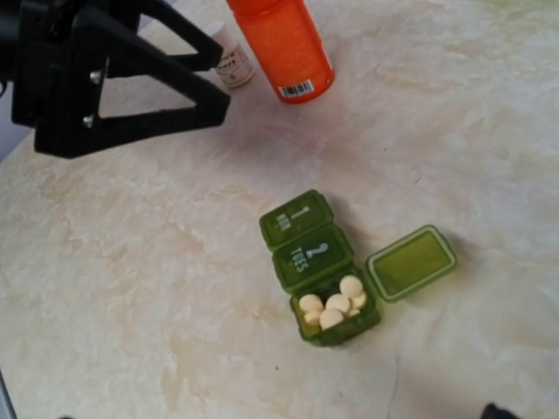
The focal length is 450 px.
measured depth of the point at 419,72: 323 millimetres
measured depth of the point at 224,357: 245 millimetres
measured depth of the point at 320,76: 345 millimetres
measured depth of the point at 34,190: 482 millimetres
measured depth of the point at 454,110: 285 millimetres
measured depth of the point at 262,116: 371 millimetres
